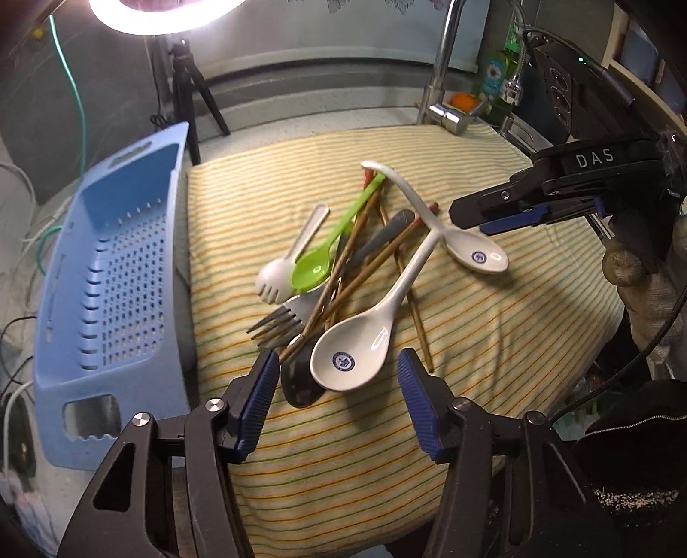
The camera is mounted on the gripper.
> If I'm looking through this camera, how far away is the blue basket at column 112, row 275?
224 mm
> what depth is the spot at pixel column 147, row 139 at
248 mm
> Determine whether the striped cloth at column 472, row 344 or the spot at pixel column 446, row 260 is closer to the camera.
the striped cloth at column 472, row 344
